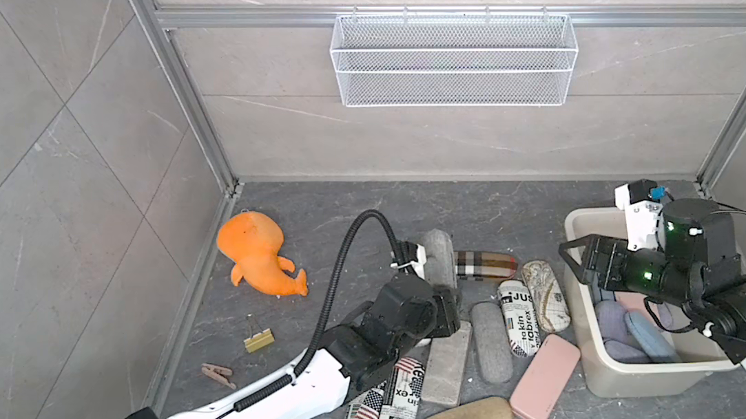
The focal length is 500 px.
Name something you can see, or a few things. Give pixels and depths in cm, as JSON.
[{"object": "grey fabric case", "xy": [494, 356], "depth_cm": 90.4}, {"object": "pink flat case", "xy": [549, 369], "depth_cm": 90.2}, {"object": "map print glasses case", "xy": [552, 307], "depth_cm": 97.0}, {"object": "newspaper print case", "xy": [525, 335], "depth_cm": 93.3}]
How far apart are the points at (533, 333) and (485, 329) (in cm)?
8.9
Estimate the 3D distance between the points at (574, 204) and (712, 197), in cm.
38.4
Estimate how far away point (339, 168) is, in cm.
125.8
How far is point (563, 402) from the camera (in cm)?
88.5
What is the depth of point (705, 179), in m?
1.255
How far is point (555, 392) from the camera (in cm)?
87.0
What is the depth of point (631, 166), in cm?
124.4
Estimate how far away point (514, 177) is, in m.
1.276
